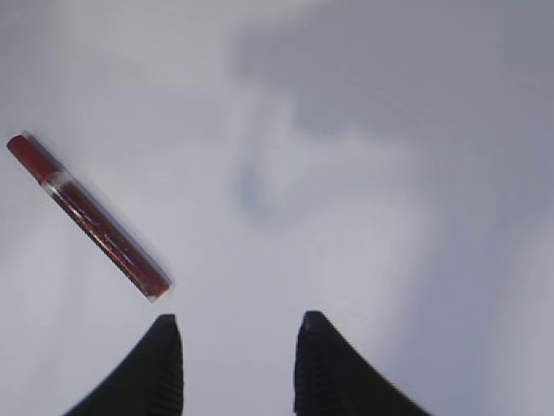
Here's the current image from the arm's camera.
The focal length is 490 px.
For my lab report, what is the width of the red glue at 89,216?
0.017 m or so.
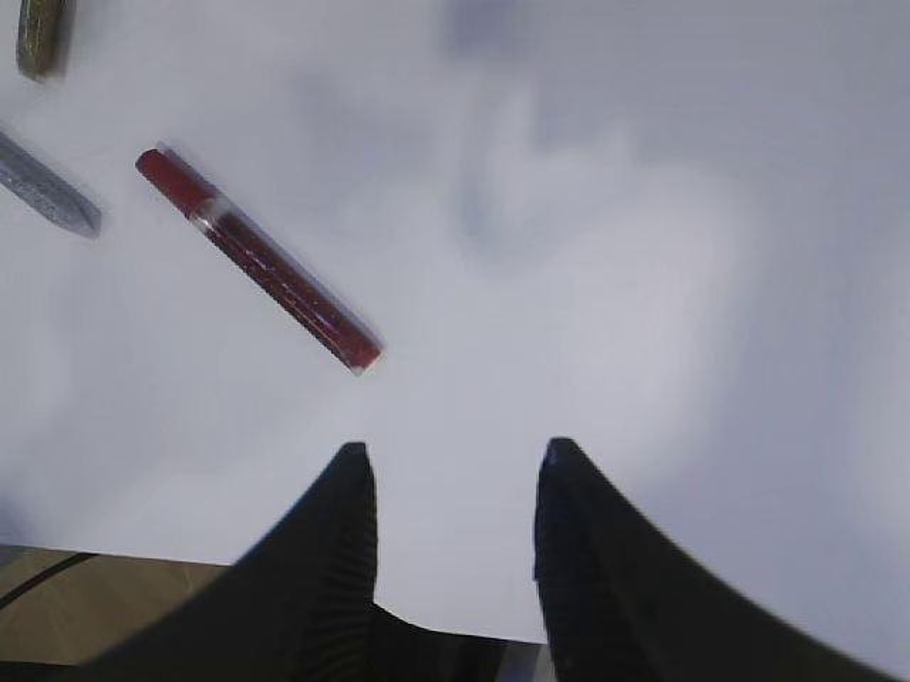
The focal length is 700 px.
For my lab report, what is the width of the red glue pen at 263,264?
0.018 m or so.
